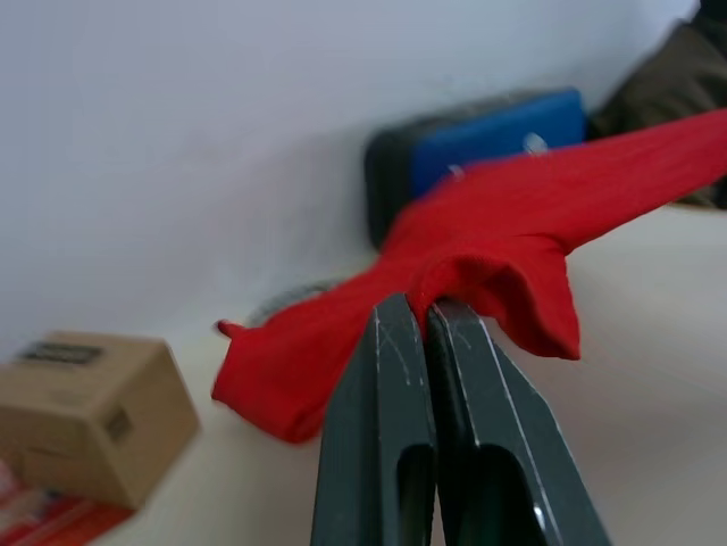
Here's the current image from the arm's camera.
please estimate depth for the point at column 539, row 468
about 57 mm
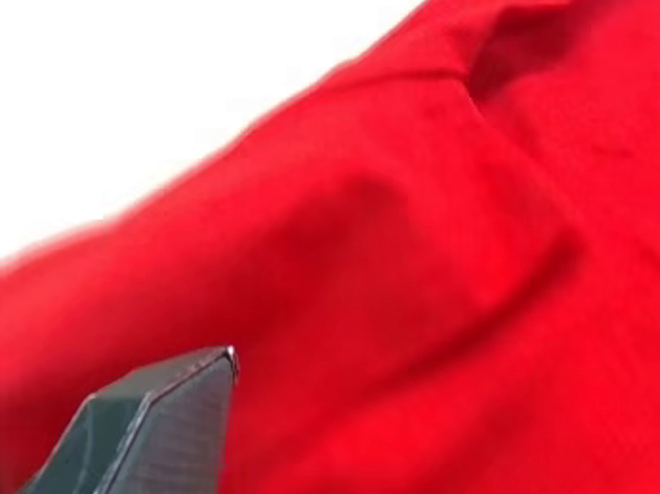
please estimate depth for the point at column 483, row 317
about 145 mm
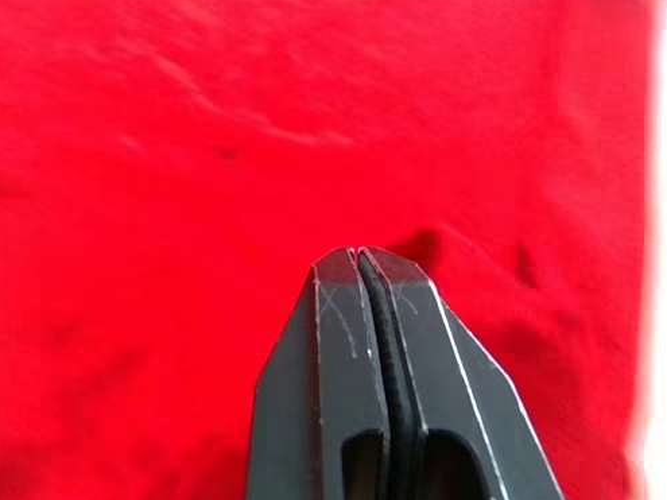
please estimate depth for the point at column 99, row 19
about 207 mm
